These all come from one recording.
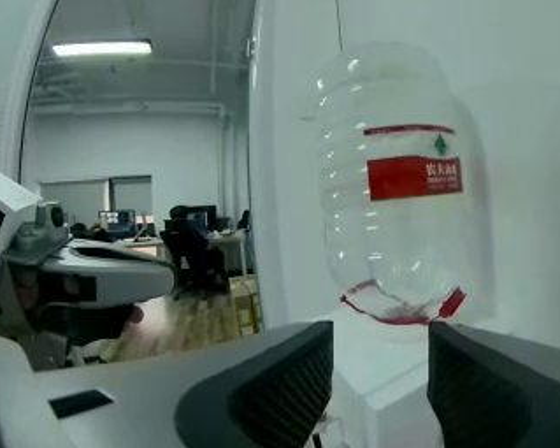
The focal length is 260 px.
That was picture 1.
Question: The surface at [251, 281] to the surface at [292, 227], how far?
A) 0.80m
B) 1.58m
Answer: B)

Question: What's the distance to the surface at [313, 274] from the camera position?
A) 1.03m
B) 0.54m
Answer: A)

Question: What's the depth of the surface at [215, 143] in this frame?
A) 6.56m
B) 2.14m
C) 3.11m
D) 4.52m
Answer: D)

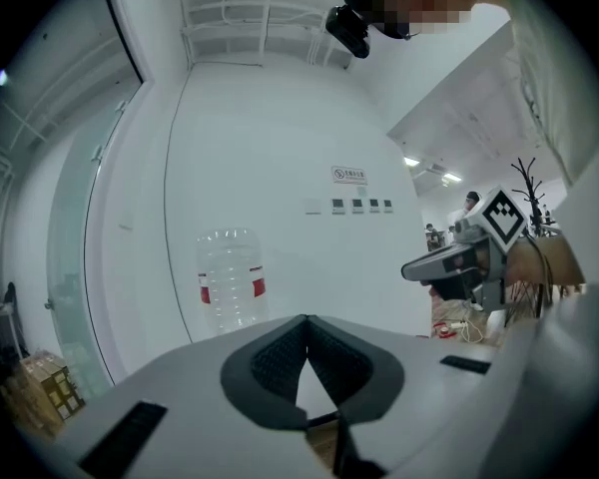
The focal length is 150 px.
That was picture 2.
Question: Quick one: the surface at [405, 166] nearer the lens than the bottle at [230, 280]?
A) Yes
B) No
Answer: B)

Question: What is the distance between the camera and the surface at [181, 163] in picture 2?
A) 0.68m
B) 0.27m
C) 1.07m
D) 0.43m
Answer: A)

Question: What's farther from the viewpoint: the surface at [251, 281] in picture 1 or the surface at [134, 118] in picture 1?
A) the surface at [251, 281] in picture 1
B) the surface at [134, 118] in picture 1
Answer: B)

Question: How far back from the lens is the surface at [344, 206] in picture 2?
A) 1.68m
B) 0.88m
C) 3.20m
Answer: B)

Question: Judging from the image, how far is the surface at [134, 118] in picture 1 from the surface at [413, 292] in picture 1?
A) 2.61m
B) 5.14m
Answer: B)

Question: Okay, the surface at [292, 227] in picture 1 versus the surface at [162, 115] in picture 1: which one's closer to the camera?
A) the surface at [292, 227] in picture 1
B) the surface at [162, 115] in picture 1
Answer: A)

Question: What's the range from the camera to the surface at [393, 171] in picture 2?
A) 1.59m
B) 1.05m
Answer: B)

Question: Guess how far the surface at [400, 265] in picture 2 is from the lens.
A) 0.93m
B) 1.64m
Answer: A)

